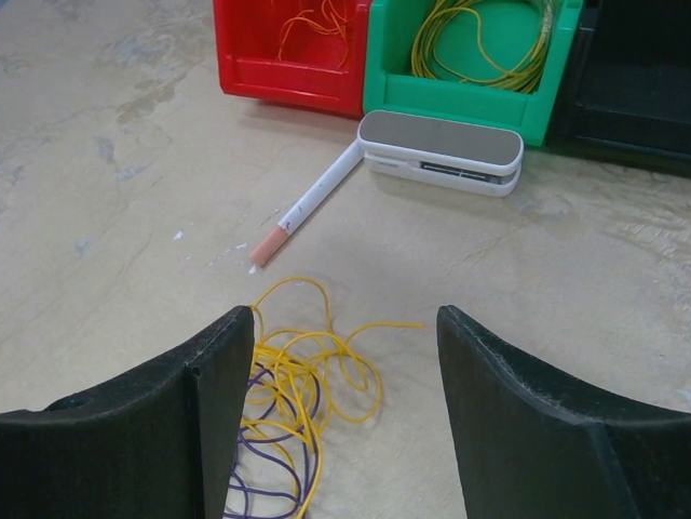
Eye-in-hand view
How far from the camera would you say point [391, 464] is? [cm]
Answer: About 25.9cm from the camera.
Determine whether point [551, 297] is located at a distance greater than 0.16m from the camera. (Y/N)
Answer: Y.
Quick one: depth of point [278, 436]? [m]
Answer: That's 0.279m.
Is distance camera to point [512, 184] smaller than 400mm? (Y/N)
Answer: Y.
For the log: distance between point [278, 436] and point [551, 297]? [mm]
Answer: Approximately 182mm.
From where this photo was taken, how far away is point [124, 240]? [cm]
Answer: Roughly 36.5cm.
